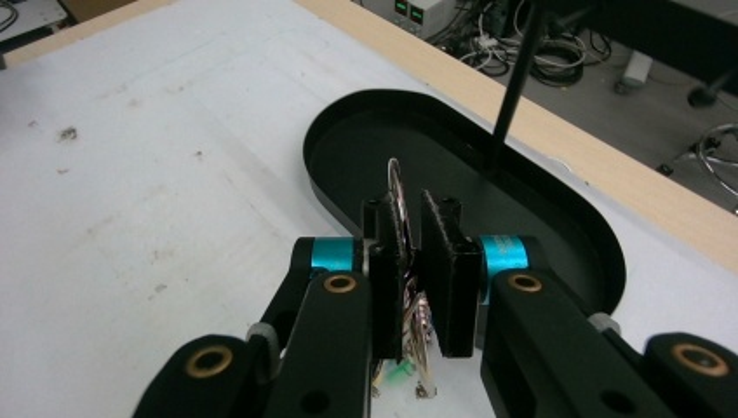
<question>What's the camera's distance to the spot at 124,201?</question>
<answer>35.7 centimetres</answer>
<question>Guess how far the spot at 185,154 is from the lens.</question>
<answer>38.7 centimetres</answer>
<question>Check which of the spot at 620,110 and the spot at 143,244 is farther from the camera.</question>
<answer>the spot at 620,110</answer>
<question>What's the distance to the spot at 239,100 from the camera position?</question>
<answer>43.1 centimetres</answer>
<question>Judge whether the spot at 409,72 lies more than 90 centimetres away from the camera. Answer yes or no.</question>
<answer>no</answer>
